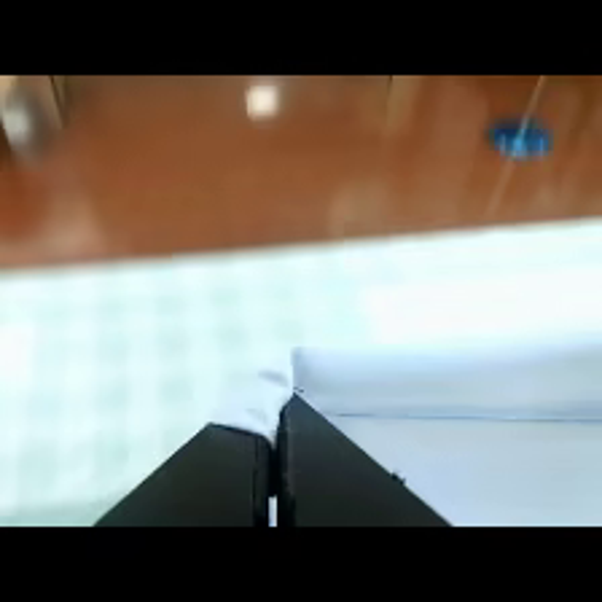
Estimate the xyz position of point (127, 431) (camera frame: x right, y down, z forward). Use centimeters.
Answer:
(-17.2, 13.5, 72.7)

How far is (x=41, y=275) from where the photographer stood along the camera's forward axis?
2.880 feet

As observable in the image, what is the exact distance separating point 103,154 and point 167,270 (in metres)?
0.286

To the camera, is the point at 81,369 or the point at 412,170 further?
the point at 412,170

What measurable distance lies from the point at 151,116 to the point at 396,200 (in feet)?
1.479

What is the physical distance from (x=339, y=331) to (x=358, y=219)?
22.0 centimetres

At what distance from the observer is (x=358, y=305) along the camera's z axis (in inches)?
33.74

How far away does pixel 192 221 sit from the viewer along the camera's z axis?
95.4 centimetres

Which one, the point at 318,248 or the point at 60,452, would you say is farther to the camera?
the point at 318,248

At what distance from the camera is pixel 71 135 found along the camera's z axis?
107.5cm

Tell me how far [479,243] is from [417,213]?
0.343ft

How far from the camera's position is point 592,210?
3.257ft

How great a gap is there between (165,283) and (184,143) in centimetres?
31.2

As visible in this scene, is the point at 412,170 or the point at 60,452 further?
the point at 412,170

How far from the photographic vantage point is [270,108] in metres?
1.143

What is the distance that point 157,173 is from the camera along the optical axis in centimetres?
102.1

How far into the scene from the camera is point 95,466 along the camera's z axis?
69.9 cm

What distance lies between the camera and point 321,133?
110.2 cm

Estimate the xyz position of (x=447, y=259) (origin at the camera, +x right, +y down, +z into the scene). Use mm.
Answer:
(236, -74, 912)

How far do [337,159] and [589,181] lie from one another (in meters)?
0.407

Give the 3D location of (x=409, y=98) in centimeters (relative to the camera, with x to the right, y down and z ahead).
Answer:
(23.6, -38.9, 117.5)
